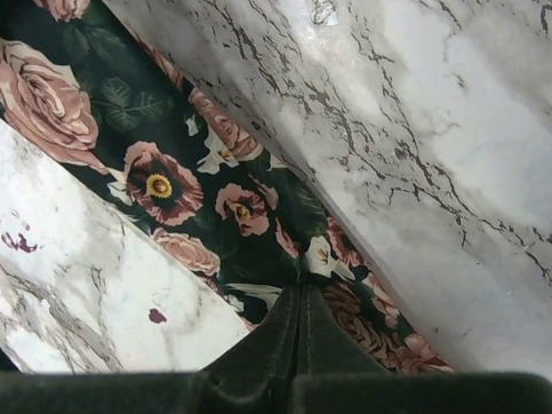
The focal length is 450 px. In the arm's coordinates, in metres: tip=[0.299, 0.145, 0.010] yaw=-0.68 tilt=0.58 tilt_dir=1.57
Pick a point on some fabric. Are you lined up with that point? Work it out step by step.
Fabric: pixel (50, 62)
Where the gripper would land: (311, 289)
Error right in the image ≈ -0.071 m
Error up in the image ≈ 0.073 m
Image right, in the arm's axes = (cos(yaw), sin(yaw)) = (cos(-0.68), sin(-0.68)) = (0.778, -0.629)
Image up, in the arm's axes = (-sin(yaw), cos(yaw)) = (0.629, 0.778)
Move = error right × image right + error up × image up = -0.071 × (0.778, -0.629) + 0.073 × (0.629, 0.778) = (-0.009, 0.101) m
Target = tip + move = (0.299, 0.145) + (-0.009, 0.101) = (0.290, 0.246) m
Distance to move = √((-0.009)² + 0.101²) = 0.101 m
Lined up (within 0.02 m)? 0.101 ≥ 0.02, so no
